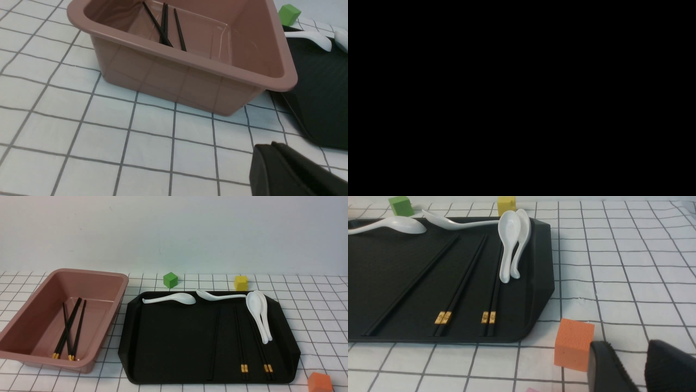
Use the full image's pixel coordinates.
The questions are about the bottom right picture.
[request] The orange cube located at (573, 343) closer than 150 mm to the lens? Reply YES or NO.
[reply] NO
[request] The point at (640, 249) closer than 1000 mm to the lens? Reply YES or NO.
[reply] YES
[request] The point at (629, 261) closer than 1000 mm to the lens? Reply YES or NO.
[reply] YES
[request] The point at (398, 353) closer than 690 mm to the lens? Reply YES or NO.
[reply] YES
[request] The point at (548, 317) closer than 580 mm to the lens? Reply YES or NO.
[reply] YES
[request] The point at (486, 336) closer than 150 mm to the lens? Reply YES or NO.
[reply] NO
